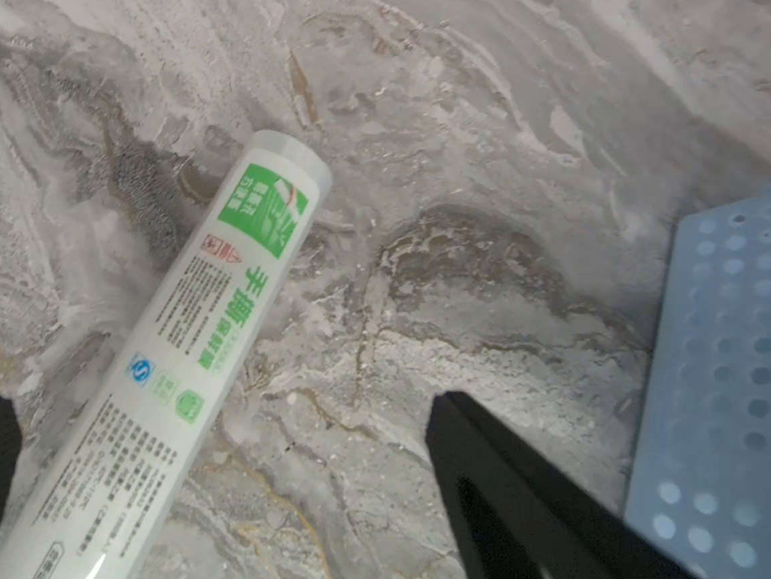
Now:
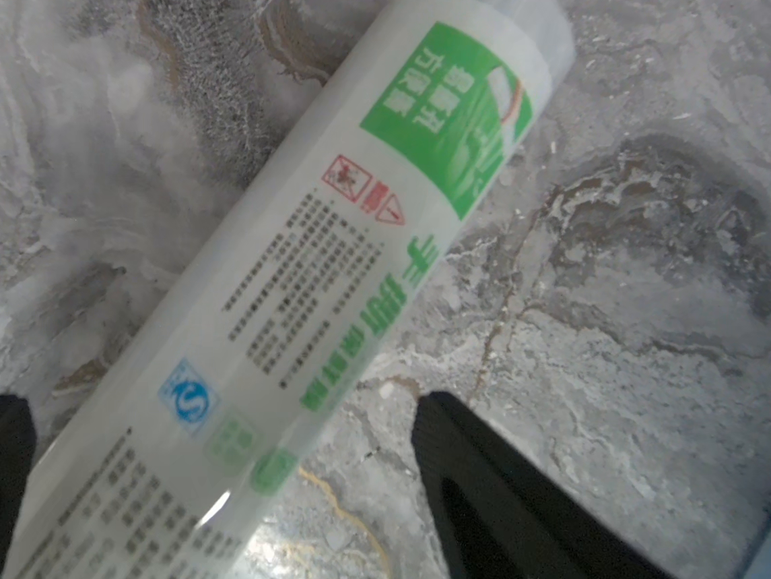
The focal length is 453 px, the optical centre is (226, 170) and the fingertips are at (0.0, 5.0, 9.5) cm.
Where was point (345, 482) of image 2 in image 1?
[273, 471]
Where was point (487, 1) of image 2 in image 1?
[270, 149]
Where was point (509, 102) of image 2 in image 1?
[288, 195]
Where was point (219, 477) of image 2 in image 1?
[158, 407]
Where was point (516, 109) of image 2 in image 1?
[294, 198]
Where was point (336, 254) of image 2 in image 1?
[208, 282]
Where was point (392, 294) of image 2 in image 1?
[242, 300]
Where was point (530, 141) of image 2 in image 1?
[355, 220]
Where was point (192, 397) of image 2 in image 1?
[141, 368]
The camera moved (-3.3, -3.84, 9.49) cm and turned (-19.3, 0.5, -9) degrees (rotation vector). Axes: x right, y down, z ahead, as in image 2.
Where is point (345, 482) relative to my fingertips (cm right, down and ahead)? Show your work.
Match in image 1: (273, 471)
Lens distortion: small
With the camera's turn undone = (273, 471) rotated by (19.3, -0.5, 9) degrees = (233, 289)
Parallax in y = 289 − 482 = -193 px
Pixels from centre = 289 − 170 = 119 px
Depth = (focal length × move down − pixels from centre × move ahead) ÷ parallax = (453 × (-3.84) − 119 × 9.49) ÷ (-193) = (-1739.52 − 1129.31) ÷ (-193) = -2868.83 ÷ (-193) = 14.9 cm
Right of the camera ≈ 3.9 cm
Down from the camera ≈ 9.6 cm
From the fingertips = (right, down, depth) − fingertips = (3.9, 9.6, 14.9) − (0.0, 5.0, 9.5) = (3.9, 4.6, 5.4) cm
Between the fingers? no
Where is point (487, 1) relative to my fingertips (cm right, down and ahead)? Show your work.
Match in image 1: (270, 149)
Lens distortion: small
With the camera's turn undone = (270, 149) rotated by (19.3, -0.5, 9) degrees = (285, -4)
Parallax in x = 285 − 487 = -202 px
Pixels from centre = 285 − 226 = 59 px
Depth = (focal length × move right − pixels from centre × move ahead) ÷ parallax = (453 × (-3.3) − 59 × 9.49) ÷ (-202) = (-1494.9 − 559.91) ÷ (-202) = -2054.81 ÷ (-202) = 10.2 cm
Right of the camera ≈ 5.9 cm
Down from the camera ≈ -3.5 cm
From the fingertips = (right, down, depth) − fingertips = (5.9, -3.5, 10.2) − (0.0, 5.0, 9.5) = (5.9, -8.5, 0.7) cm
Between the fingers? no
